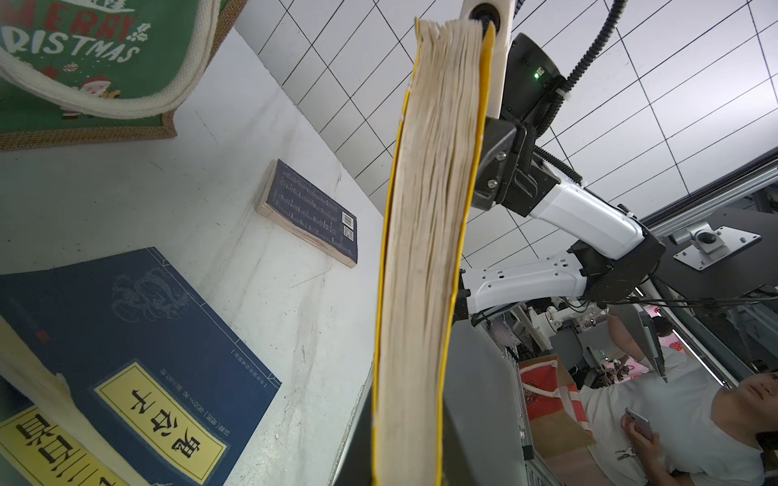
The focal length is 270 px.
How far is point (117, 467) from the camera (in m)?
0.170
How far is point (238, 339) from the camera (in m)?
0.290
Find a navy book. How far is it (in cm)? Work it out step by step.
Location: (296, 205)
Opposite edges: (266, 184), (357, 240)
Size in pixels = sqrt((357 - 266)^2 + (240 - 184)^2) = 107 px
Real size ≈ 18.7 cm
Depth = focal length * real size / size in pixels = 270 * 18.7 / 107 = 47.2 cm
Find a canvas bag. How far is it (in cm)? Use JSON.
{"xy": [555, 407], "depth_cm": 82.8}
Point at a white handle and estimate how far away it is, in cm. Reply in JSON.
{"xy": [204, 33], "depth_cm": 21.5}
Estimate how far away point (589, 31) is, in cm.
53.6
